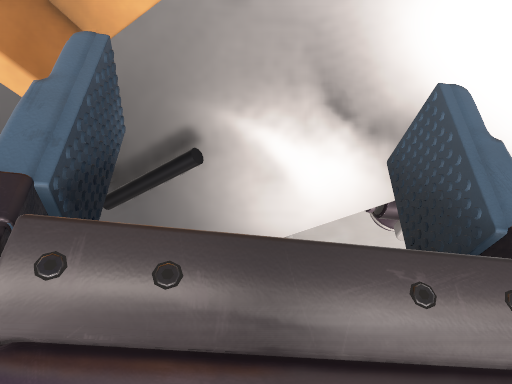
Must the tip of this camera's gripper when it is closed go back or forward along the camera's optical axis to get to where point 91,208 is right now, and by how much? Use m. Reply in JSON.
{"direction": "back", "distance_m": 0.022}

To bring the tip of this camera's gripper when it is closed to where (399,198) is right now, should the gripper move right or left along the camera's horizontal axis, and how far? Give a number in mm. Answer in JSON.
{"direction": "right", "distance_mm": 44}

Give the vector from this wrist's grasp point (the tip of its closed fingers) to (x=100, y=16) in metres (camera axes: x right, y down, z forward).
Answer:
(-0.075, -0.052, 0.051)

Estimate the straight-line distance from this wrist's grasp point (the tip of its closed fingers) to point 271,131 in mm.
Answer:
303

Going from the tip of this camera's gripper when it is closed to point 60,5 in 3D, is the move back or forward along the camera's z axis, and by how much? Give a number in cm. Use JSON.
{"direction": "forward", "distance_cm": 4.7}

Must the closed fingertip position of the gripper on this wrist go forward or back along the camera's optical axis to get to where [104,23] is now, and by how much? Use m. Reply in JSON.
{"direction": "forward", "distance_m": 0.054}

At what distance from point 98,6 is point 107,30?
1.2cm

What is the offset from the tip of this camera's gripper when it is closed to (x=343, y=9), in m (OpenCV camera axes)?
(0.065, -0.119, 0.188)

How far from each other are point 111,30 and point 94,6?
12mm

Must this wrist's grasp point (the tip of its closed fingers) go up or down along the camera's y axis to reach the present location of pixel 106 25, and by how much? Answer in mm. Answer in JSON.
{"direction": "up", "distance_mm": 50}

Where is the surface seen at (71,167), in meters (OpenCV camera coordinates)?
(-0.041, -0.005, 0.088)

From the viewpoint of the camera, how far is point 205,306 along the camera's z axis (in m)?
0.06

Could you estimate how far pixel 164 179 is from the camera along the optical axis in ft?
1.50

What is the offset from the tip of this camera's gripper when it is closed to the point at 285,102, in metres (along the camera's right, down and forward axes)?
(0.025, -0.062, 0.267)

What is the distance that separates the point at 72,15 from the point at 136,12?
1.17 inches

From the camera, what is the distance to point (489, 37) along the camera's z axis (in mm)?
334

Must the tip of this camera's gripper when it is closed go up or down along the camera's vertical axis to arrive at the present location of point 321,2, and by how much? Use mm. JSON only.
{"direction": "up", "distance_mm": 122}

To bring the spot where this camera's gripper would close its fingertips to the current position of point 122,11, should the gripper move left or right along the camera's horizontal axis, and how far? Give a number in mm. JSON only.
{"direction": "left", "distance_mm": 64}

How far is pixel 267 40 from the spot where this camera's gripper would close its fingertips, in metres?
0.23

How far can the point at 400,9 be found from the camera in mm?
316
